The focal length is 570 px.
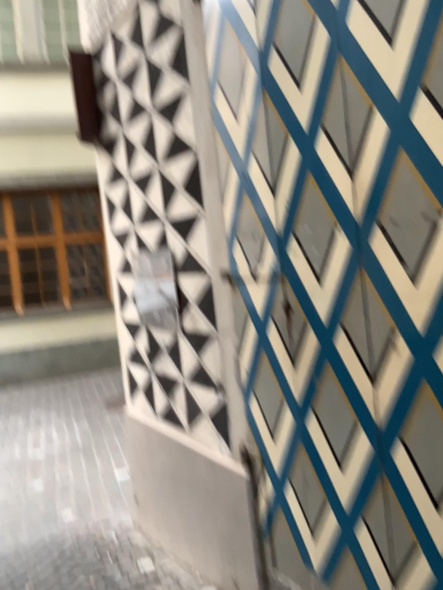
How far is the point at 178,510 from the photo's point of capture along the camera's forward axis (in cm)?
302

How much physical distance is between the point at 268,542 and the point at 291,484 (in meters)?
0.35

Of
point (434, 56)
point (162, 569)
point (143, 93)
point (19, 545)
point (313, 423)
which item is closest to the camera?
point (434, 56)

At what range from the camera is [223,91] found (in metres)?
2.15

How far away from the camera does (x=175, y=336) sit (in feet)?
9.30

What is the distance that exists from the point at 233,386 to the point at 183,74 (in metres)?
1.34

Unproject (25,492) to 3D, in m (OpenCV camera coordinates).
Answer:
(-1.49, 1.50, 4.36)

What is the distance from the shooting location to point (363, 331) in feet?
5.46

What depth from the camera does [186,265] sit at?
8.56 feet

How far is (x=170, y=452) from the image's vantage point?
300 centimetres

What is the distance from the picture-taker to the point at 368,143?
155cm

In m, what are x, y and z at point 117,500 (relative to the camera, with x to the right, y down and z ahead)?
(-0.72, 1.43, 4.01)

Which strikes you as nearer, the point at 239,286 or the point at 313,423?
the point at 313,423

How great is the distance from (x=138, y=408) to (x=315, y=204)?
1941mm

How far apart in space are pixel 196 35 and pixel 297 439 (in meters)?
1.61

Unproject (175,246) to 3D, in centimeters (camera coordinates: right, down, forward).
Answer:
(-22, -23, 269)

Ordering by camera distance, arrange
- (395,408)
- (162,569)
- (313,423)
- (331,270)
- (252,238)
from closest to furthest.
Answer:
(395,408), (331,270), (313,423), (252,238), (162,569)

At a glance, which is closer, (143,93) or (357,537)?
(357,537)

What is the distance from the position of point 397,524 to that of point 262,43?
1560 millimetres

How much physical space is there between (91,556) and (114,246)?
178 centimetres

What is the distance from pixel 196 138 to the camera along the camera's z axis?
94.0 inches

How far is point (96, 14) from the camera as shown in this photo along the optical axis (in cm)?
326

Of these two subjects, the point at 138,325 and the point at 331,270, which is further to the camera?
the point at 138,325
